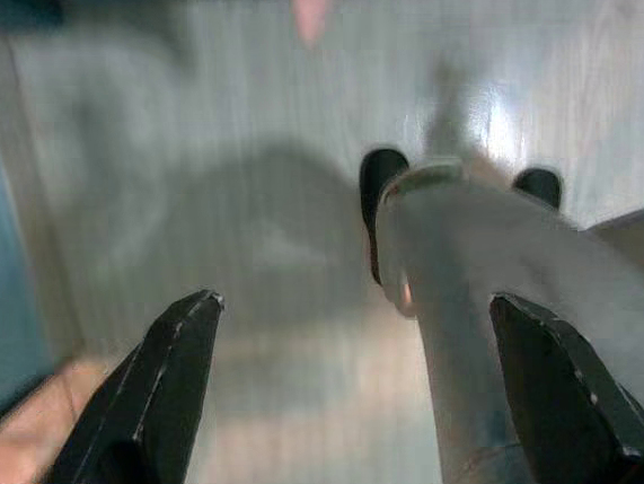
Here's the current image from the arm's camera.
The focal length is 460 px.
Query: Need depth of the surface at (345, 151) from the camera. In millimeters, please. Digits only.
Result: 580
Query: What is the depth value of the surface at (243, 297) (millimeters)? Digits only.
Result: 627
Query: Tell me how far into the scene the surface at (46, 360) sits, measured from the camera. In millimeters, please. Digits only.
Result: 603
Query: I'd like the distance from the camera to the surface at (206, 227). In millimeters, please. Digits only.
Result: 609
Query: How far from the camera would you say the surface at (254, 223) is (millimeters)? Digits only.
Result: 604
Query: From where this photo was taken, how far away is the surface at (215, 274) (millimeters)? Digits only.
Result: 622
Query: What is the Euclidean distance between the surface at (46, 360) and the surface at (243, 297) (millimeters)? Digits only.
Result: 267
